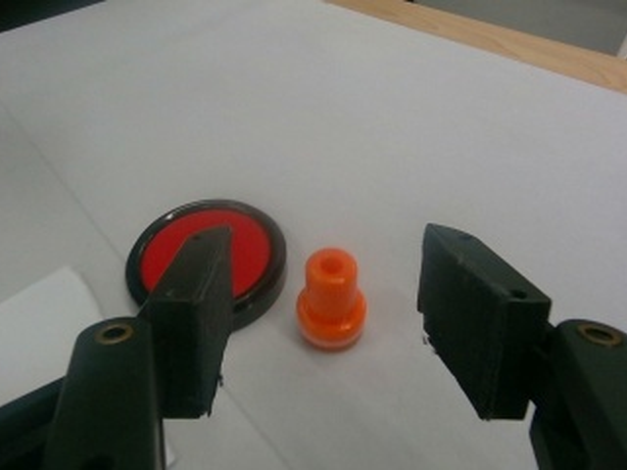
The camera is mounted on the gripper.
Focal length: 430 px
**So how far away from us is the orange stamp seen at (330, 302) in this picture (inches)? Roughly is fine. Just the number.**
6

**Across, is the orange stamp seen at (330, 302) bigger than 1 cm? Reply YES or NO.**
YES

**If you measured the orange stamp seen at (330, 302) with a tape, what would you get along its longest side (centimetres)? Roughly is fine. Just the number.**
4

